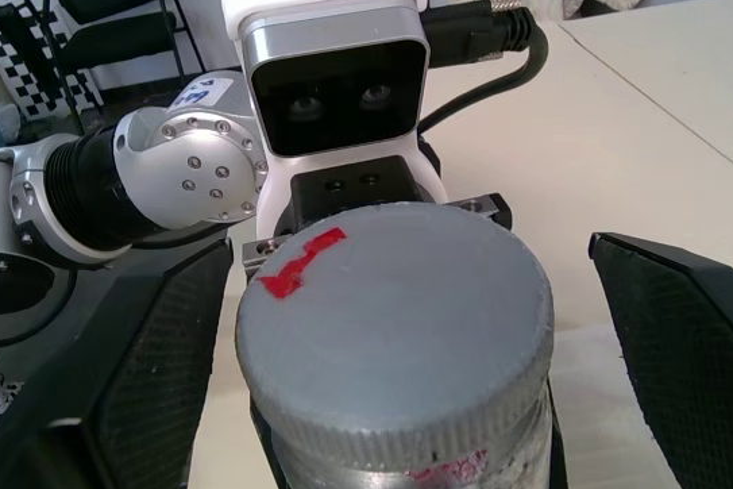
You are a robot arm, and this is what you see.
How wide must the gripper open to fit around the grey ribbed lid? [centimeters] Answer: 4.5 cm.
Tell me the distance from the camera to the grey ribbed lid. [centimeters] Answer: 7.0 cm.
